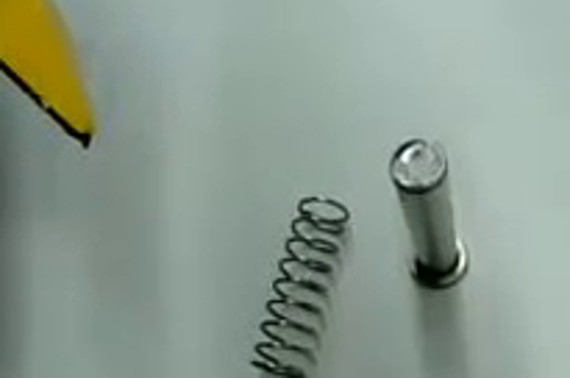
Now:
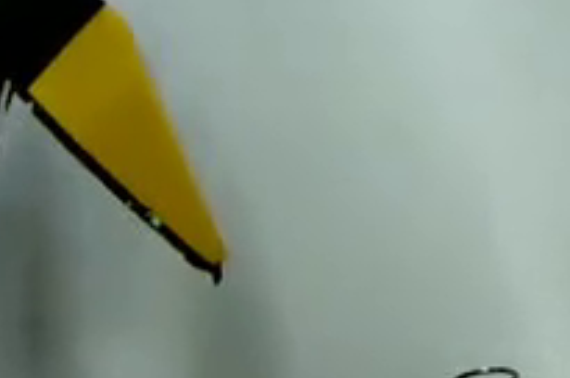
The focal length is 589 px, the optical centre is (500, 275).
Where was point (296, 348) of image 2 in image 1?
[175, 220]
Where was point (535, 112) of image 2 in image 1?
[395, 27]
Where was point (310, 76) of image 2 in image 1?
[219, 5]
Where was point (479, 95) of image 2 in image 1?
[351, 15]
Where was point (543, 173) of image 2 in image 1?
[392, 77]
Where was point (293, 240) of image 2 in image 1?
[185, 136]
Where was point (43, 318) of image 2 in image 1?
out of view
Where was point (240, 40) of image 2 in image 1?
out of view
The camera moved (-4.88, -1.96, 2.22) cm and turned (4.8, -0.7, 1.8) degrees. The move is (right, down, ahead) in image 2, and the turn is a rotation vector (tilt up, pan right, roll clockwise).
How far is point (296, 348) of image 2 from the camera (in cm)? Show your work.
In image 1: (175, 220)
Lens distortion: too large to triangulate
Estimated depth ≈ 14.8 cm
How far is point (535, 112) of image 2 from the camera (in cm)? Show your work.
In image 1: (395, 27)
Lens distortion: too large to triangulate
Estimated depth ≈ 18.1 cm
